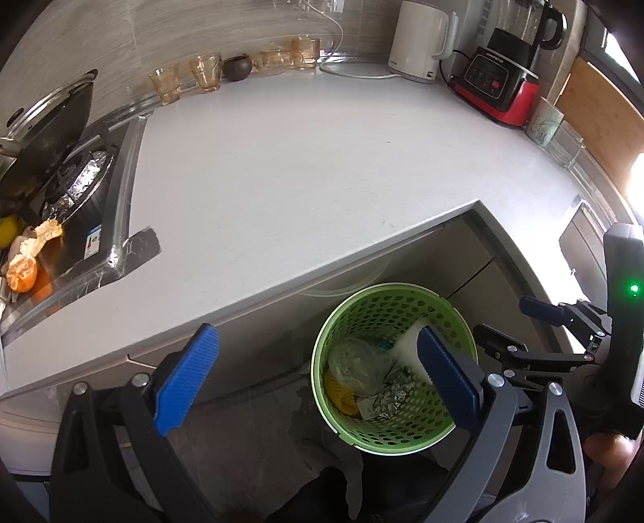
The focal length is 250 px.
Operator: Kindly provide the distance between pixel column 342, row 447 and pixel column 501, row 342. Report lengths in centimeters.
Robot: 92.5cm
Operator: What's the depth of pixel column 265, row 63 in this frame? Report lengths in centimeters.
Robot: 43.7cm
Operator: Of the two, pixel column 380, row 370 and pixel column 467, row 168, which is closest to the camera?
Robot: pixel column 467, row 168
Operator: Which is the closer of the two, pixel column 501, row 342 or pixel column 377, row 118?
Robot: pixel column 501, row 342
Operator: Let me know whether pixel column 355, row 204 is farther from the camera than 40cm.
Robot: nope
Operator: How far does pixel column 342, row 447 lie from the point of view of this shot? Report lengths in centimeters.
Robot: 77.2cm
